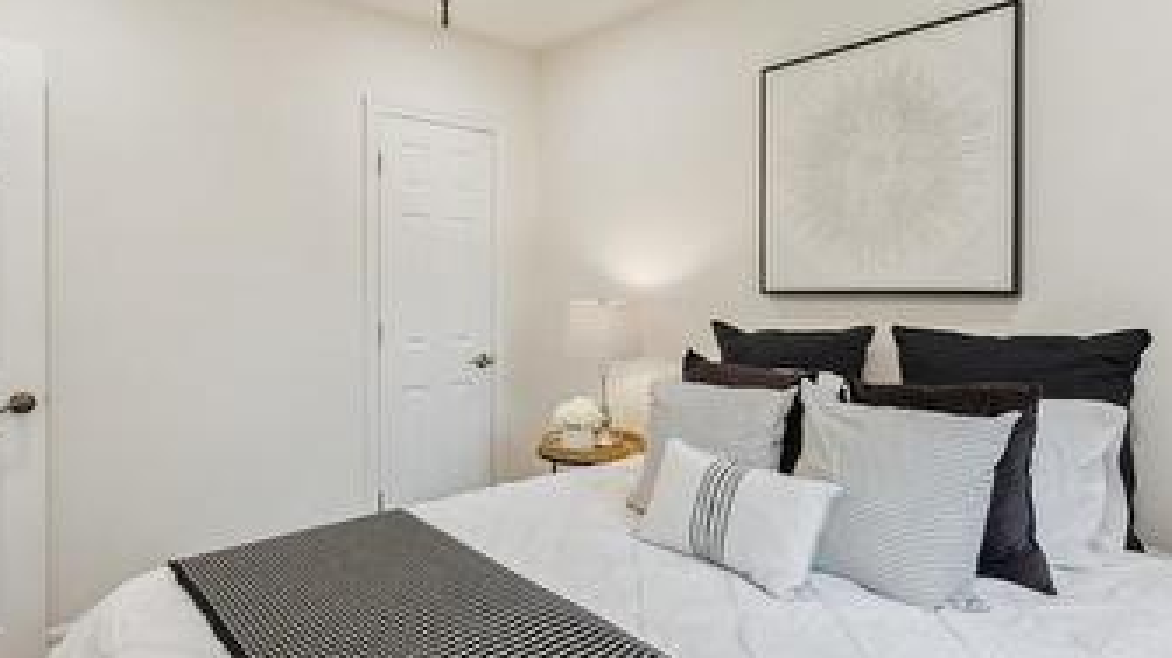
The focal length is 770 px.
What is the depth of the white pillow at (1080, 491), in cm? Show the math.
Opposite edges: (1080, 399), (1081, 563)
Physical size ≈ 38.5 cm
Apparent size = √((1081 - 1080)² + (563 - 399)²) = 164 px
Depth = focal length · physical size / apparent size = 770 · 38.5 / 164 = 180.8 cm
